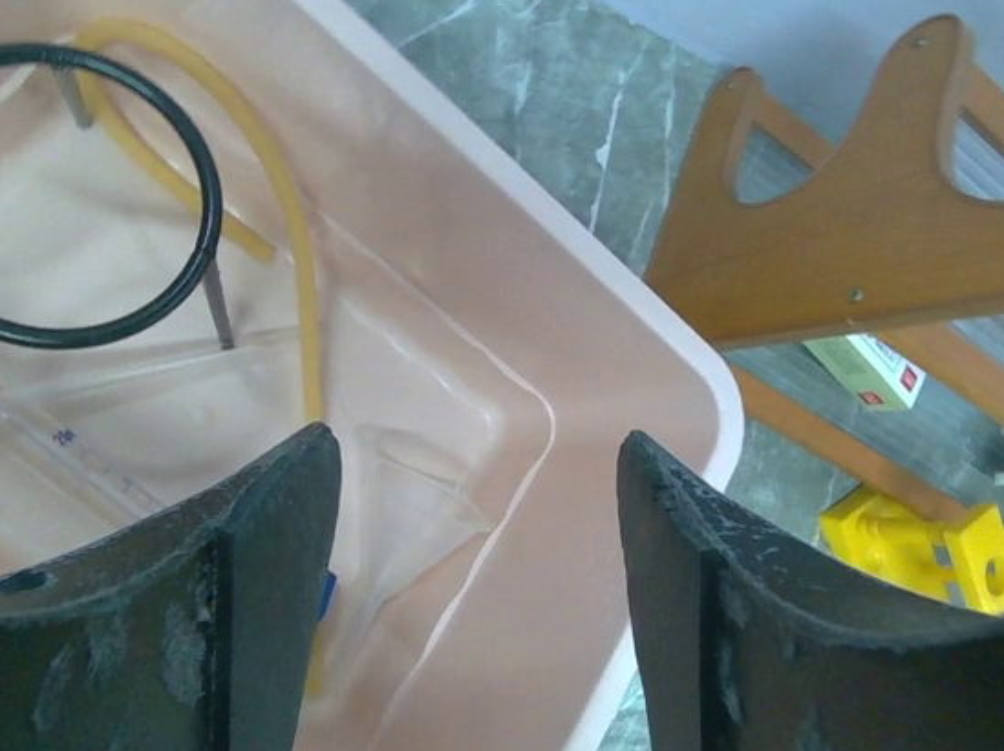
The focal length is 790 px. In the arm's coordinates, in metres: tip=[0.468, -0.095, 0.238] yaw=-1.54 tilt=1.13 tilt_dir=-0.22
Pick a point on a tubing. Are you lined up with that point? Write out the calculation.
Tubing: at (116, 31)
Spot straight below the gripper: (260, 466)
Gap right in the image ≈ -0.072 m
Gap up in the image ≈ 0.144 m
Image right, in the arm's axes = (cos(yaw), sin(yaw)) = (cos(-1.54), sin(-1.54)) = (0.031, -1.000)
Image up, in the arm's axes = (-sin(yaw), cos(yaw)) = (1.000, 0.031)
Move = gap right · image right + gap up · image up = -0.072 · (0.031, -1.000) + 0.144 · (1.000, 0.031) = (0.142, 0.076) m
New position = tip + move = (0.468, -0.095) + (0.142, 0.076) = (0.610, -0.019) m
Length of the move = √(0.142² + 0.076²) = 0.161 m
Lined up (within 0.02 m)? 0.161 ≥ 0.02, so no
